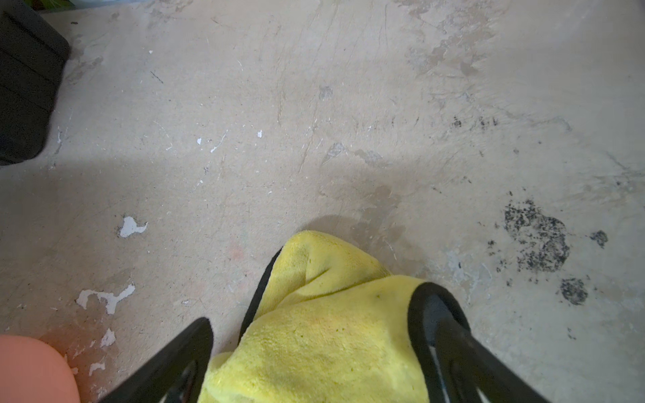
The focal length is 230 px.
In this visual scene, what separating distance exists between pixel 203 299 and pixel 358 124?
223 millimetres

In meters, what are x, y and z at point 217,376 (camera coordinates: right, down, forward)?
(-0.062, 0.098, 0.135)

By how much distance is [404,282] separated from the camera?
0.490ft

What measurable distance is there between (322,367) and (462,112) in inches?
9.84

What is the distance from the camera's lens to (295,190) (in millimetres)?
230

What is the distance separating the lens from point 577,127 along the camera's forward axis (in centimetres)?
21.4

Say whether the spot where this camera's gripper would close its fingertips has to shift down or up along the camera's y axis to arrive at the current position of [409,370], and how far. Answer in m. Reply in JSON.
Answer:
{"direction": "down", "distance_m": 0.040}

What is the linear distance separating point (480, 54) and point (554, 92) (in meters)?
0.080

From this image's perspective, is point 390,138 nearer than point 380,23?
Yes

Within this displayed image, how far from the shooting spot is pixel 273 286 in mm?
198

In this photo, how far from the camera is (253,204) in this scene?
0.231m

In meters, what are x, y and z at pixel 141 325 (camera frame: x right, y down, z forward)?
(-0.168, 0.108, 0.211)

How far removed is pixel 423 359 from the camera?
125 mm

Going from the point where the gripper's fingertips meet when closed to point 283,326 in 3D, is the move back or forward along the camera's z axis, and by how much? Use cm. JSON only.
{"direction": "forward", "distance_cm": 5.6}

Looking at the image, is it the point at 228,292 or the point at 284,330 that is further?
the point at 228,292

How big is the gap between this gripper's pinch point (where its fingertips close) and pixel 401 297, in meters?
0.069

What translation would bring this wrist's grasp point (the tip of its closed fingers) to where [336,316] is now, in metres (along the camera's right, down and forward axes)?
(0.010, 0.025, 0.064)

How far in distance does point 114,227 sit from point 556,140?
0.453 meters

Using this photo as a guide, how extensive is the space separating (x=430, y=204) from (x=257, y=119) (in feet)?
0.663

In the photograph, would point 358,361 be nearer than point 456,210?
Yes

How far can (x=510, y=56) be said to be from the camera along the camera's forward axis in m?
0.244

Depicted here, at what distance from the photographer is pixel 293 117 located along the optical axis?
254 mm

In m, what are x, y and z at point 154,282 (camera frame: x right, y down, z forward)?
(-0.163, 0.074, 0.220)

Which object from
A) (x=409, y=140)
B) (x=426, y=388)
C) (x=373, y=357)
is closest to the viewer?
(x=426, y=388)

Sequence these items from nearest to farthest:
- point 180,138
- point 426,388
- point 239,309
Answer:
point 426,388, point 239,309, point 180,138

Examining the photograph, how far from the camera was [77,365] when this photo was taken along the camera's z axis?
20.7 cm

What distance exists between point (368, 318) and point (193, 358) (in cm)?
11.2
